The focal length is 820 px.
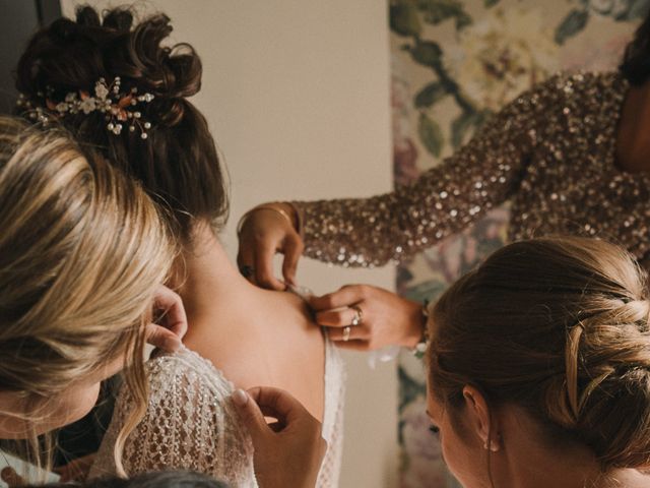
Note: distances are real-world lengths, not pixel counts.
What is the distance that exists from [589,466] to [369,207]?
2.65ft

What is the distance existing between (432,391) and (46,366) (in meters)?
0.50

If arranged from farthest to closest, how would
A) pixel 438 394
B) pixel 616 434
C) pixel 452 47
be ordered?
pixel 452 47 → pixel 438 394 → pixel 616 434

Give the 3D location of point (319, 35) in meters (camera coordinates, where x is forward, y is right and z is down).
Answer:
(2.15, -0.01, -0.55)

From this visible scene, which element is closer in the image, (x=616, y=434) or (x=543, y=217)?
(x=616, y=434)

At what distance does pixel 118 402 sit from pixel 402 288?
1.55 meters

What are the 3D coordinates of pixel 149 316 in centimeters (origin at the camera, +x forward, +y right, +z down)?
(87, -19, 8)

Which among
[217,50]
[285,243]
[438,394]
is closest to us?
[438,394]

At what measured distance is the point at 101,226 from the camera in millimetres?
749

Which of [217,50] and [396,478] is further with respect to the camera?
[396,478]

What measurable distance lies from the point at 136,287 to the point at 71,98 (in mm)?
352

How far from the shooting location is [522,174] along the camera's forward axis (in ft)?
5.16

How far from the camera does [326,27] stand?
85.2 inches

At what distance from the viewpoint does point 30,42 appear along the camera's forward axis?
1.03 m

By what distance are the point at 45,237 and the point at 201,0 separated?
127 cm

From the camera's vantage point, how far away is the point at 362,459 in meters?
2.40

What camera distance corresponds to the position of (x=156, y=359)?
3.33 ft

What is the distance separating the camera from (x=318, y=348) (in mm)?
1267

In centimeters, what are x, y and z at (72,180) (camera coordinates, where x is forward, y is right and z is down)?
(75, -23, -6)

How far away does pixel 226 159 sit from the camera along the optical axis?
1972 millimetres

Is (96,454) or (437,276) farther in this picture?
(437,276)

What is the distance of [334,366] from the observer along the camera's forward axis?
129cm

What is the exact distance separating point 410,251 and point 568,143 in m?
0.37
